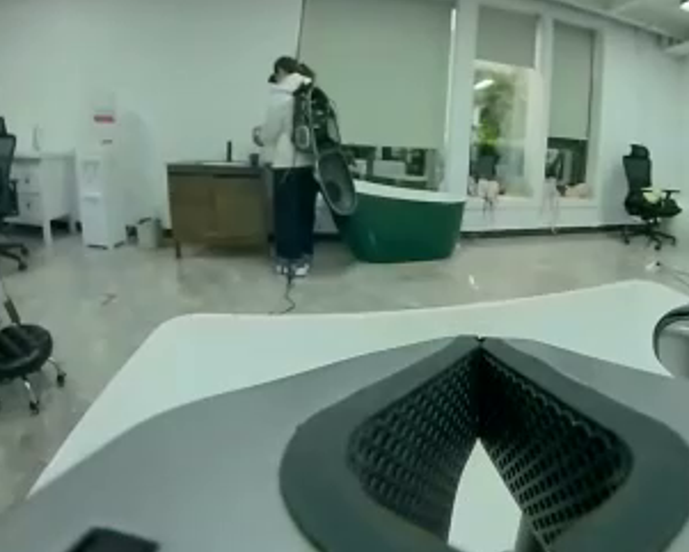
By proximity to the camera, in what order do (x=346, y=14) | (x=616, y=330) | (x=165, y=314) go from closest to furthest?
(x=616, y=330)
(x=165, y=314)
(x=346, y=14)

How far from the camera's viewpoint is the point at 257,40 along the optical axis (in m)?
2.85

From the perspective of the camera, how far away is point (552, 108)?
2.99 metres

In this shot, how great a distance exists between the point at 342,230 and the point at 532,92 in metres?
2.48

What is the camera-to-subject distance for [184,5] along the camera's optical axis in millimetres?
2717

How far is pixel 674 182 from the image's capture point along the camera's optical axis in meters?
3.12

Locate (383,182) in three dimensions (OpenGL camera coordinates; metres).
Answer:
(0.366, 0.939, -3.469)

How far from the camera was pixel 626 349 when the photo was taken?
75.0 cm

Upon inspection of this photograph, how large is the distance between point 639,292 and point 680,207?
330.9 centimetres

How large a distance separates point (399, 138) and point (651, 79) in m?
3.40

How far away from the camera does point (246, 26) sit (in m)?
2.80

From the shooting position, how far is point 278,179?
2.41 metres

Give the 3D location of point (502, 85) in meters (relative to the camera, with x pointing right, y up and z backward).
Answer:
(1.560, 1.951, -2.954)

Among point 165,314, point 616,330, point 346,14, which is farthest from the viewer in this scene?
point 346,14

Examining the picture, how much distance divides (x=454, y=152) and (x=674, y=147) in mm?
3216

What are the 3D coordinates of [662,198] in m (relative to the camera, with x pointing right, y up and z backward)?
(3.382, 0.648, -2.650)

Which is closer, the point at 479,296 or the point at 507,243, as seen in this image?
the point at 479,296

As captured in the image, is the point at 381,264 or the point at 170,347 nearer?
the point at 170,347

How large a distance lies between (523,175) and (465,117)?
3.131 feet

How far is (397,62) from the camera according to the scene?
116.42 inches

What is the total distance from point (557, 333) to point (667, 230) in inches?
145.34

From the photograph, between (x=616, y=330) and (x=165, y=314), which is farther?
(x=165, y=314)

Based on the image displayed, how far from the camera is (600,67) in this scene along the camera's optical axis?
2.68 metres
